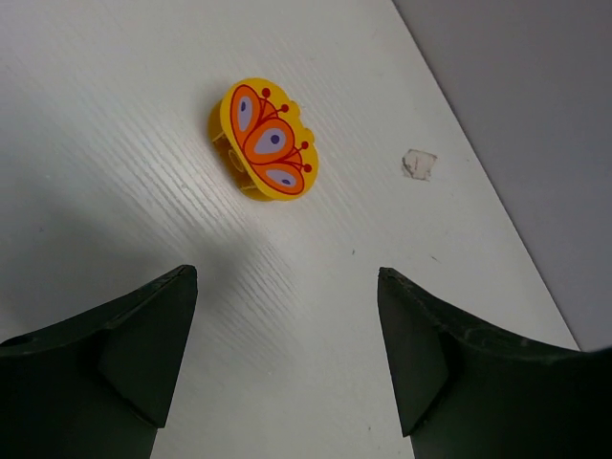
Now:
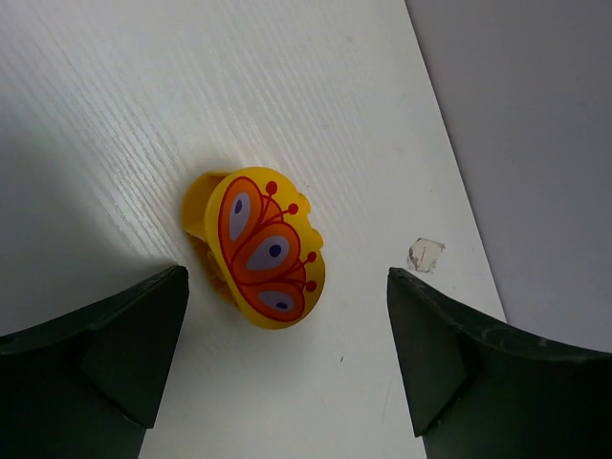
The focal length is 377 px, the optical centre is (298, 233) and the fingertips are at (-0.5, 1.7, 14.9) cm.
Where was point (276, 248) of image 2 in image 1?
[276, 137]
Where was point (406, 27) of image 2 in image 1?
out of view
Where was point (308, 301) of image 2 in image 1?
[306, 180]
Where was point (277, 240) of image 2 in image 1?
[275, 131]
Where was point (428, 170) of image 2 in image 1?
[410, 91]
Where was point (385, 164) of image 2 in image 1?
[368, 88]
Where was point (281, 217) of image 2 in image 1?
[276, 114]
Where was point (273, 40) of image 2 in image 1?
out of view
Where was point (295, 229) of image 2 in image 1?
[289, 124]
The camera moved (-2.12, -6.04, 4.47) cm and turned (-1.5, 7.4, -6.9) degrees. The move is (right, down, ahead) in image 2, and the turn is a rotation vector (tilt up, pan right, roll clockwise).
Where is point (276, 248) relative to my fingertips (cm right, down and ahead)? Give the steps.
Same point in image 1: (276, 137)
Lens distortion: small
Corrected for the turn = (276, 137) rotated by (1.5, -7.4, 6.9) degrees = (239, 120)
Shift in y = 120 - 248 = -128 px
Pixels from centre = 120 - 233 = -113 px
Depth = (focal length * move down - pixels from centre * move ahead) / shift = (377 * (-6.04) - (-113) * 4.47) / (-128) = (-2277.08 - (-505.11)) / (-128) = -1771.97 / (-128) = 13.8 cm
Right of the camera = (x - centre x) * depth / focal length = (276 - 298) * 13.8 / 377 = -0.8 cm
Down from the camera = (y - centre y) * depth / focal length = (248 - 233) * 13.8 / 377 = 0.5 cm
From the fingertips = (right, down, depth) - fingertips = (-0.8, 0.5, 13.8) - (-0.5, 1.7, 14.9) = (-0.3, -1.2, -1.1) cm
Between the fingers? maybe
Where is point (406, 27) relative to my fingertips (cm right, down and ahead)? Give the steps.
Same point in image 1: out of view, so can't triangulate
Estimated depth ≈ 19.6 cm
Right of the camera = (x - centre x) * depth / focal length = (406 - 298) * 19.6 / 377 = 5.6 cm
Down from the camera = (y - centre y) * depth / focal length = (27 - 233) * 19.6 / 377 = -10.7 cm
From the fingertips = (right, down, depth) - fingertips = (5.6, -10.7, 19.6) - (-0.5, 1.7, 14.9) = (6.1, -12.4, 4.7) cm
Between the fingers? no
